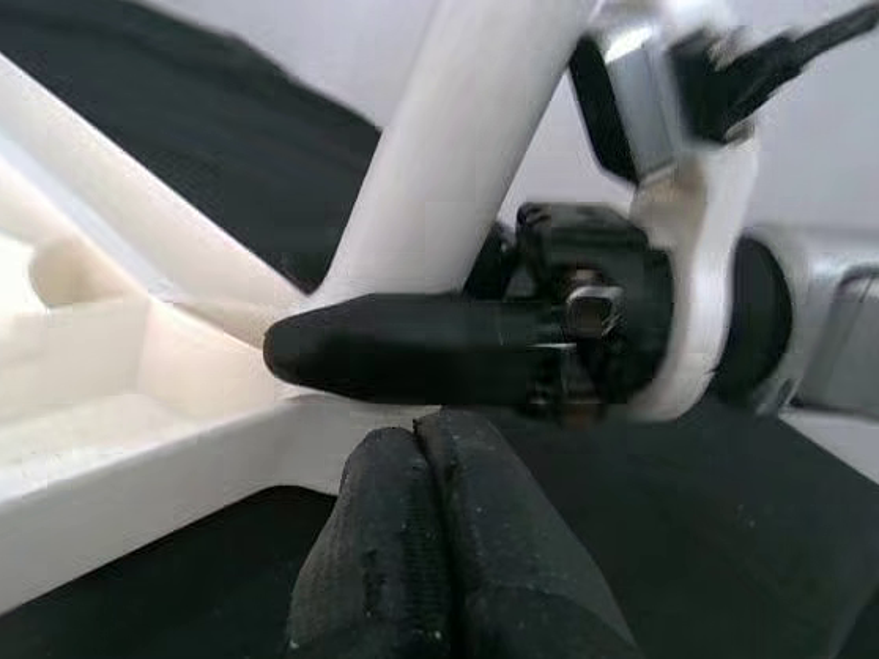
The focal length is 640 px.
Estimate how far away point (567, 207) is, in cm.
20.0
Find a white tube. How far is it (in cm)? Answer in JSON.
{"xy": [495, 55], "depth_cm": 16.0}
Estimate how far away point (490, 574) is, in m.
0.062
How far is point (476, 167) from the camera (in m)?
0.173
